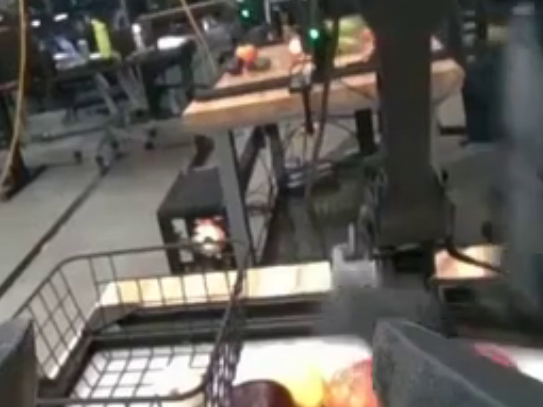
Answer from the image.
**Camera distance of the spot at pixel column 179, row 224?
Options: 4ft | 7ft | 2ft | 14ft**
7ft

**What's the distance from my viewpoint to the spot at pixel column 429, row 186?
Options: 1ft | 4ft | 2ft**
2ft

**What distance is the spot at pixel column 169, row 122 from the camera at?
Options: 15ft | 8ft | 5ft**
15ft

